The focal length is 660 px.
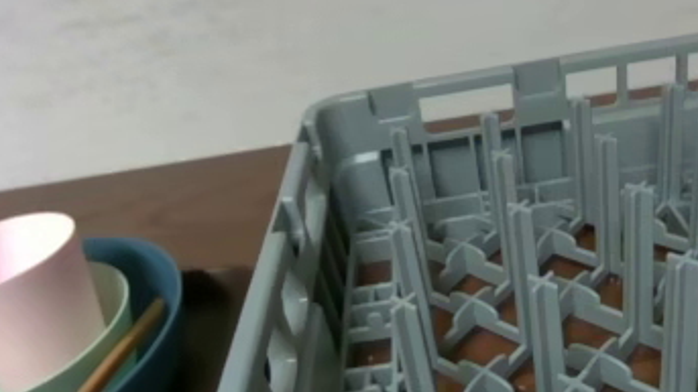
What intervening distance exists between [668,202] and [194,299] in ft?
1.021

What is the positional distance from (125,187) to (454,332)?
401 mm

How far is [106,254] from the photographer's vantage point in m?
0.427

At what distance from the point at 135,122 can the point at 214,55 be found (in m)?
0.105

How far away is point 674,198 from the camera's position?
395mm

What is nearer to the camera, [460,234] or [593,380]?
[593,380]

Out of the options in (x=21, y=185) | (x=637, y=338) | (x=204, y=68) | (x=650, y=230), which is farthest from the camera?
(x=21, y=185)

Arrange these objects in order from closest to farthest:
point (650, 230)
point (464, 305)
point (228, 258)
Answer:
1. point (650, 230)
2. point (464, 305)
3. point (228, 258)

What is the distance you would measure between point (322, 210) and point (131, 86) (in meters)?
0.335

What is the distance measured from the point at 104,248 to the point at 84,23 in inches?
10.59

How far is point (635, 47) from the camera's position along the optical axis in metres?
0.405

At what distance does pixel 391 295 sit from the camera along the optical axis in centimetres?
38.3

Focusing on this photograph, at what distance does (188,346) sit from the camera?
15.87 inches

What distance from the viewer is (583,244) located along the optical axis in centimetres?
39.5

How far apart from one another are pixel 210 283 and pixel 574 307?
0.798ft

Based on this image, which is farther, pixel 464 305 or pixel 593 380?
pixel 464 305

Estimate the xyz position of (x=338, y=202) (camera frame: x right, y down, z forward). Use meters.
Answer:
(-0.005, 0.004, 0.425)

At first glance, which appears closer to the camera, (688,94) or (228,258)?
(688,94)

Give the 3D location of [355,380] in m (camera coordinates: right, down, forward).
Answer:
(0.004, 0.092, 0.328)

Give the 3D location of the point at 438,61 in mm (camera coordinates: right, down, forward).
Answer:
(82, -121, 594)

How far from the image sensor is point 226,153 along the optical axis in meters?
0.657

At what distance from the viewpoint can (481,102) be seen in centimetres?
61.4

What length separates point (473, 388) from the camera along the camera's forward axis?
11.65 inches
